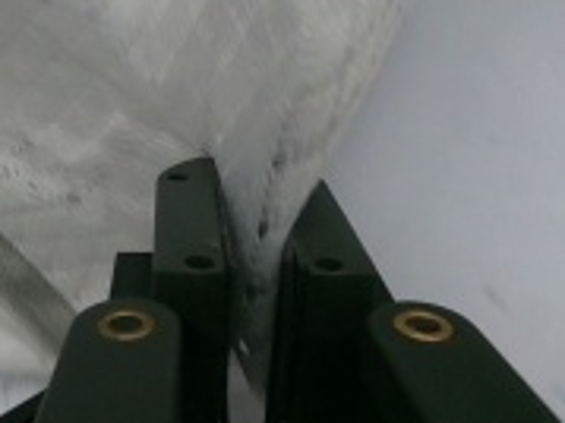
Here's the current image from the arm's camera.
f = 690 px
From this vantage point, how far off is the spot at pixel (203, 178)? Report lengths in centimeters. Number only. 10.4
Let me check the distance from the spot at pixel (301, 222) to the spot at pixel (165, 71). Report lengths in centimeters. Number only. 4.9
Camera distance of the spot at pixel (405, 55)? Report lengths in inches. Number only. 6.7
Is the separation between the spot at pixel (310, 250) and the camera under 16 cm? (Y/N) Y
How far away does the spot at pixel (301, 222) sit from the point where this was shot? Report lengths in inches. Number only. 3.5
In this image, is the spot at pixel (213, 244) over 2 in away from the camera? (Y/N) Y
